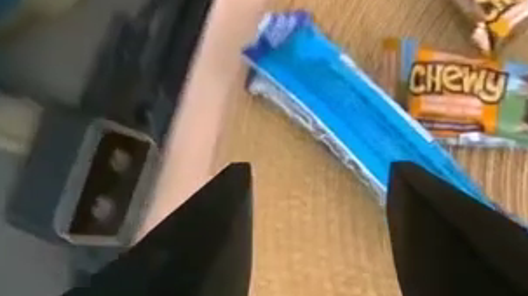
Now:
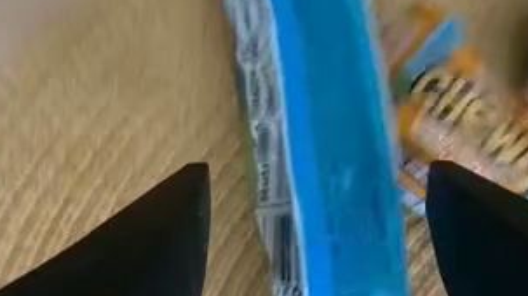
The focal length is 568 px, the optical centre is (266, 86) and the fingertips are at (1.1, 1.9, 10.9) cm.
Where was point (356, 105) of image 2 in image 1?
[382, 121]
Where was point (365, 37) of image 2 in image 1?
[365, 86]
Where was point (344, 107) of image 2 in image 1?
[377, 126]
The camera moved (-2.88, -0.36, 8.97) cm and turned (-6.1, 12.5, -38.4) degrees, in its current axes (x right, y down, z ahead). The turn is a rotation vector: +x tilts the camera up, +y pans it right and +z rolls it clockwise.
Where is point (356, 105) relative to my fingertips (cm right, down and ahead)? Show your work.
In image 1: (382, 121)
Lens distortion: small
Corrected for the turn = (382, 121) rotated by (6.1, -12.5, 38.4) degrees = (239, 88)
Disparity in x = 239 - 356 = -117 px
Pixels from centre = 239 - 266 = -27 px
Depth = (focal length * move right - pixels from centre * move ahead) / disparity = (568 * (-2.88) - (-27) * 8.97) / (-117) = (-1635.84 - (-242.19)) / (-117) = -1393.65 / (-117) = 11.9 cm
Right of the camera = (x - centre x) * depth / focal length = (356 - 266) * 11.9 / 568 = 1.9 cm
Down from the camera = (y - centre y) * depth / focal length = (105 - 86) * 11.9 / 568 = 0.4 cm
From the fingertips = (right, down, depth) - fingertips = (1.9, 0.4, 11.9) - (1.1, 1.9, 10.9) = (0.8, -1.5, 1.0) cm
Between the fingers? no
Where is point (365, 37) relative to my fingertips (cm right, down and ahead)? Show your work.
In image 1: (365, 86)
Lens distortion: small
Corrected for the turn = (365, 86) rotated by (6.1, -12.5, 38.4) degrees = (247, 51)
Disparity in x = 247 - 365 = -118 px
Pixels from centre = 247 - 266 = -19 px
Depth = (focal length * move right - pixels from centre * move ahead) / disparity = (568 * (-2.88) - (-19) * 8.97) / (-118) = (-1635.84 - (-170.43)) / (-118) = -1465.41 / (-118) = 12.4 cm
Right of the camera = (x - centre x) * depth / focal length = (365 - 266) * 12.4 / 568 = 2.2 cm
Down from the camera = (y - centre y) * depth / focal length = (37 - 86) * 12.4 / 568 = -1.1 cm
From the fingertips = (right, down, depth) - fingertips = (2.2, -1.1, 12.4) - (1.1, 1.9, 10.9) = (1.1, -3.0, 1.5) cm
Between the fingers? no
